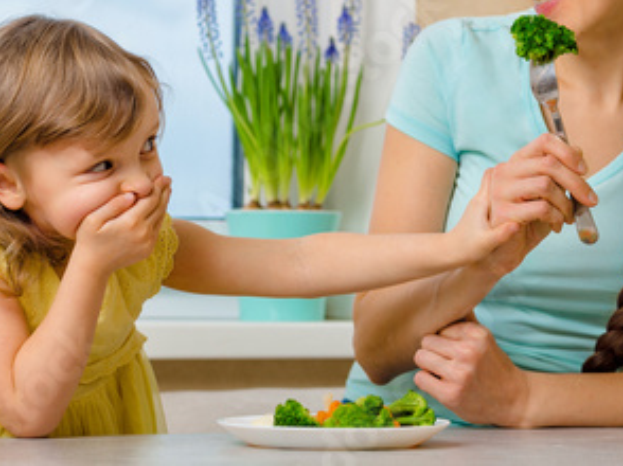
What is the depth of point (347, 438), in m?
2.159
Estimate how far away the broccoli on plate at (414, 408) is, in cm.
221.6
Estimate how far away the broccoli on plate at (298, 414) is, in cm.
218.7
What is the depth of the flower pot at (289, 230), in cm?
319.2
